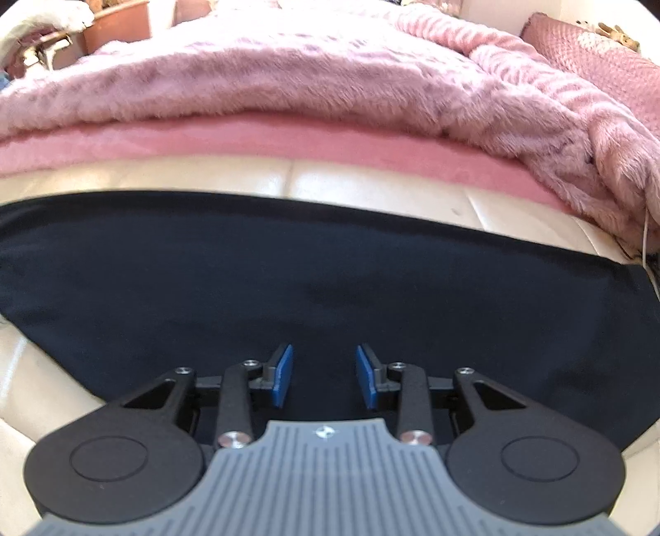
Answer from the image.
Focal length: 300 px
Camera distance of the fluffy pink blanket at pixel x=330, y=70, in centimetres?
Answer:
About 32.1 centimetres from the camera.
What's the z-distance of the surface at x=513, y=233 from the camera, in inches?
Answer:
About 10.8 inches from the camera.
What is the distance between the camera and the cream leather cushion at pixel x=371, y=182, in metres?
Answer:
About 0.300 metres from the camera.
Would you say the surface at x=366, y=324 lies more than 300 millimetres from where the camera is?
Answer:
nope
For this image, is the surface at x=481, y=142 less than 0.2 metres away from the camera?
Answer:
nope
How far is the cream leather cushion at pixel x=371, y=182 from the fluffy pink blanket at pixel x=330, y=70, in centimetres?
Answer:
Looks like 16.5 centimetres.
